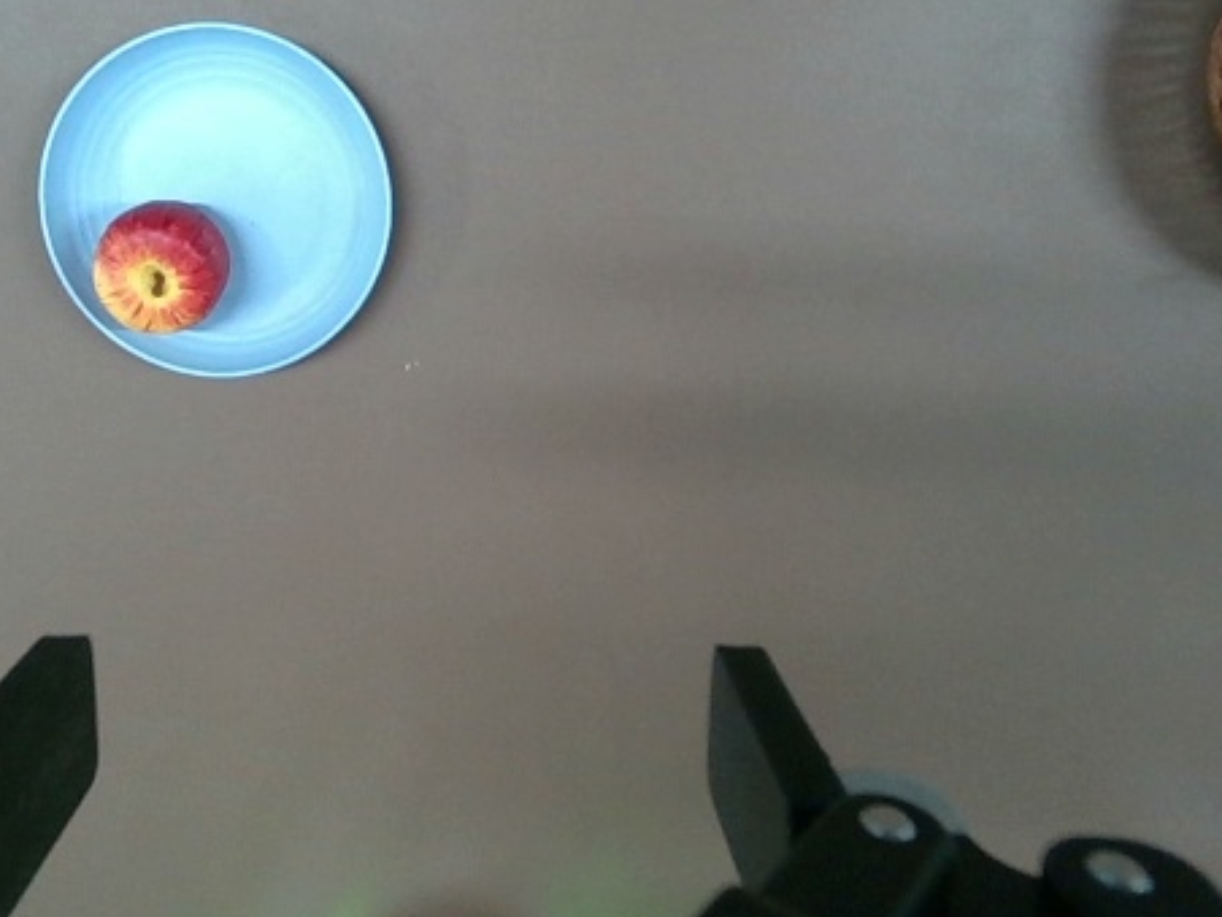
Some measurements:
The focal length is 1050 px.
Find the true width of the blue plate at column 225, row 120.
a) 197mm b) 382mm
a
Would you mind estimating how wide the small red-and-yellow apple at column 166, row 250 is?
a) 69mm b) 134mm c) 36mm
a
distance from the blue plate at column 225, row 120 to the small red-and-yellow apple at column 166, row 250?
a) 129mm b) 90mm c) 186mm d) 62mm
b
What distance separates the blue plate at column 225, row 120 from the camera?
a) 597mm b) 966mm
a
